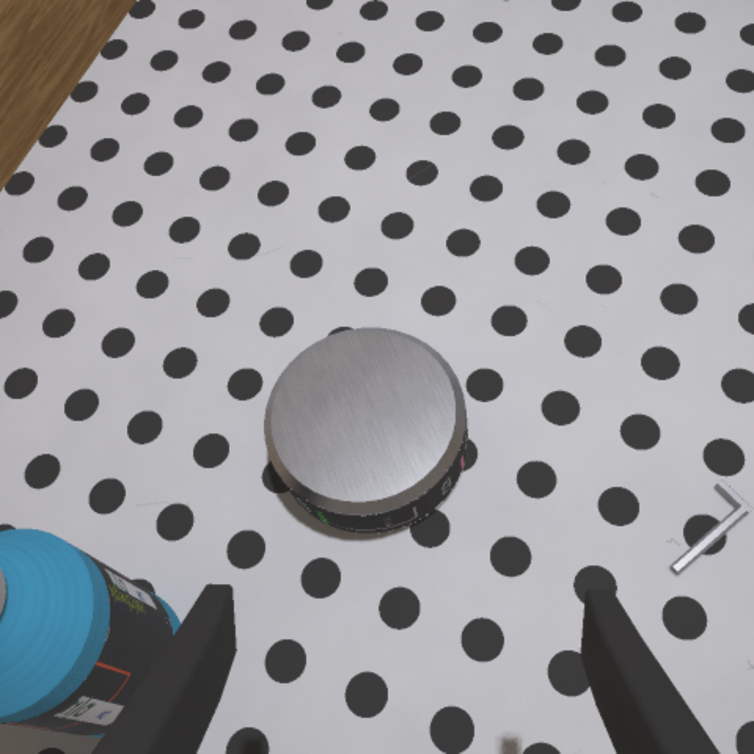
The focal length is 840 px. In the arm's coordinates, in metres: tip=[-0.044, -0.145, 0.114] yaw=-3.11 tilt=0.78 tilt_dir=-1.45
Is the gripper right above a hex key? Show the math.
Hex key: pixel (717, 530)
Where the gripper would land if lowered straight down: (444, 696)
Gap right in the picture ≈ 0.111 m
Gap up in the picture ≈ 0.063 m
Picture right, in the arm's axes = (cos(yaw), sin(yaw)) = (cos(-3.11), sin(-3.11)) = (-1.000, -0.032)
Picture up, in the arm's axes = (-sin(yaw), cos(yaw)) = (0.032, -1.000)
Move = gap right * picture right + gap up * picture up = 0.111 * (-1.000, -0.032) + 0.063 * (0.032, -1.000) = (-0.109, -0.067) m
Goal = tip + move = (-0.044, -0.145) + (-0.109, -0.067) = (-0.153, -0.212) m
Distance to move = sqrt((-0.109)^2 + (-0.067)^2) = 0.128 m
Lined up (within 0.02 m)? 0.128 >= 0.02, so no
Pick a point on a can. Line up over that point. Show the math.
Can: pixel (368, 429)
Where the gripper would land if lowered straight down: (444, 696)
Gap right in the picture ≈ -0.028 m
Gap up in the picture ≈ 0.099 m
Picture right, in the arm's axes = (cos(yaw), sin(yaw)) = (cos(-3.11), sin(-3.11)) = (-1.000, -0.032)
Picture up, in the arm's axes = (-sin(yaw), cos(yaw)) = (0.032, -1.000)
Move = gap right * picture right + gap up * picture up = -0.028 * (-1.000, -0.032) + 0.099 * (0.032, -1.000) = (0.031, -0.098) m
Goal = tip + move = (-0.044, -0.145) + (0.031, -0.098) = (-0.013, -0.243) m
Distance to move = sqrt(0.031^2 + (-0.098)^2) = 0.103 m
Lined up before moving (within 0.02 m)? 0.103 >= 0.02, so no
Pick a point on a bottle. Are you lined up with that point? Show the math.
Bottle: pixel (24, 630)
Where the gripper would land if lowered straight down: (444, 696)
Gap right in the picture ≈ -0.119 m
Gap up in the picture ≈ 0.008 m
Picture right, in the arm's axes = (cos(yaw), sin(yaw)) = (cos(-3.11), sin(-3.11)) = (-1.000, -0.032)
Picture up, in the arm's axes = (-sin(yaw), cos(yaw)) = (0.032, -1.000)
Move = gap right * picture right + gap up * picture up = -0.119 * (-1.000, -0.032) + 0.008 * (0.032, -1.000) = (0.119, -0.004) m
Goal = tip + move = (-0.044, -0.145) + (0.119, -0.004) = (0.075, -0.149) m
Distance to move = sqrt(0.119^2 + (-0.004)^2) = 0.119 m
Lined up (within 0.02 m)? 0.119 >= 0.02, so no
